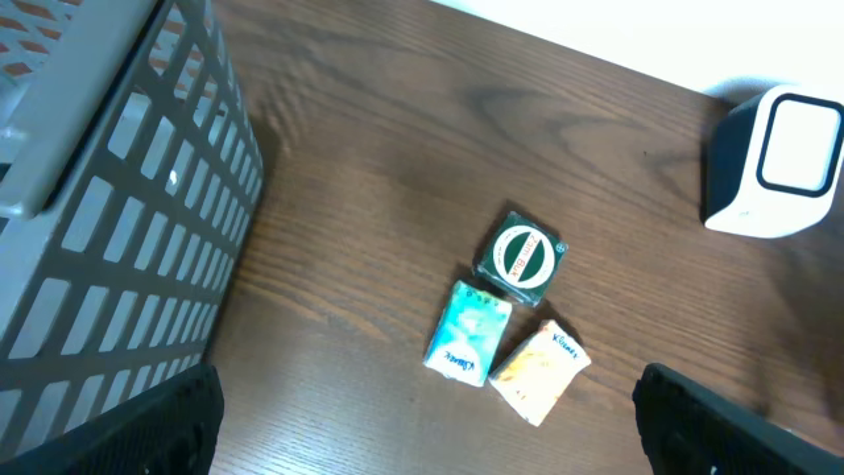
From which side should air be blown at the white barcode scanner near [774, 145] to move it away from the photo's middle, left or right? left
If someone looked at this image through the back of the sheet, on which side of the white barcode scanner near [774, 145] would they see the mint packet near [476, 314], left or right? right
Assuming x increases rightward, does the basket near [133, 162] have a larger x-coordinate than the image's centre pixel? no
